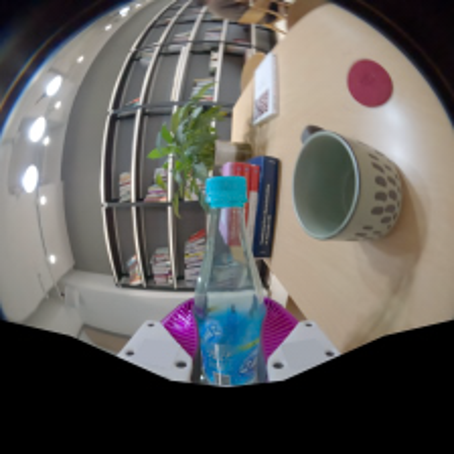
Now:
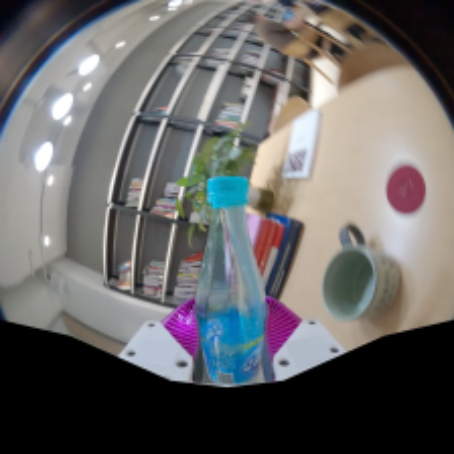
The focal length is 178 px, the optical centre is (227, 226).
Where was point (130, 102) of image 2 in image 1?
[103, 104]
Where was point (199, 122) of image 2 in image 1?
[173, 103]
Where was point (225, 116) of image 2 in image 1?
[198, 92]
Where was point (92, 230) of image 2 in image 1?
[93, 234]
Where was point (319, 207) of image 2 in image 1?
[290, 137]
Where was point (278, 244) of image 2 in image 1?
[256, 186]
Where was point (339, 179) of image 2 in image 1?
[302, 101]
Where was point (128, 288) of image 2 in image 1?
[140, 282]
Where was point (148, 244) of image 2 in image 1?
[150, 233]
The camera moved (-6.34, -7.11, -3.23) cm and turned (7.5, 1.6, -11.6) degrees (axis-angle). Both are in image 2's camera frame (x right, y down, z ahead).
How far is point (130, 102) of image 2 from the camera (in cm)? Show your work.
Match in image 1: (103, 104)
Lens distortion: too large to triangulate
Depth by eye ≈ 164.9 cm
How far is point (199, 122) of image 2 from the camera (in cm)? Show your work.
Match in image 1: (173, 103)
Lens distortion: too large to triangulate
Depth by eye ≈ 157.3 cm
